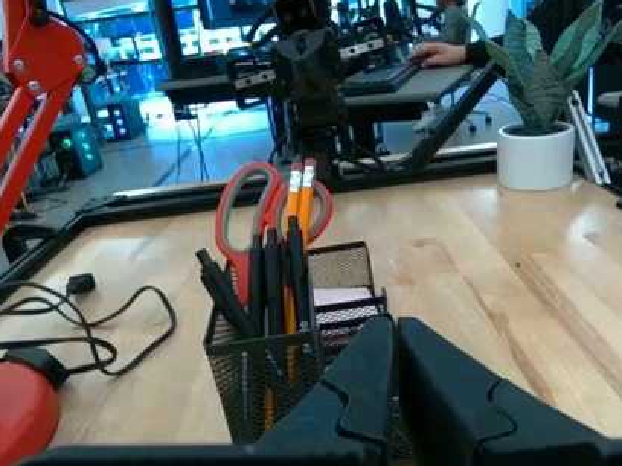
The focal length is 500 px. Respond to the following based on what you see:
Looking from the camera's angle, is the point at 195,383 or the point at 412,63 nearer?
the point at 195,383

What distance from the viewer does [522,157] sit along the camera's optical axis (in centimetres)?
63.7

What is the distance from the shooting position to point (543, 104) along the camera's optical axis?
2.046 ft

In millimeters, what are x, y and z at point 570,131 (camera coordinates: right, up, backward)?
(340, 133, -626)

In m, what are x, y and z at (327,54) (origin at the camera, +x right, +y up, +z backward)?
(0.019, 0.195, -0.542)

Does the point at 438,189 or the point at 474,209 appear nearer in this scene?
the point at 474,209

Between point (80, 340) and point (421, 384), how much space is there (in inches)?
16.43

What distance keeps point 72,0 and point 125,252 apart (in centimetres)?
463.0

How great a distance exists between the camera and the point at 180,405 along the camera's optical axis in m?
0.357

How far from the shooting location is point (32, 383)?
36.5cm

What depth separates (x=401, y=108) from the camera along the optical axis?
1.154 metres

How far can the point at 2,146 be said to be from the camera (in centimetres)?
33.6

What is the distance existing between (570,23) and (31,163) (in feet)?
2.211

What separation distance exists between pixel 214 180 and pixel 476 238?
486 mm

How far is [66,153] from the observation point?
14.584 feet

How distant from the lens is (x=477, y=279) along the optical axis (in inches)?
17.92

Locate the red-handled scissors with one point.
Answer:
[258,197]

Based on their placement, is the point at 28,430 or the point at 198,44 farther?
the point at 198,44
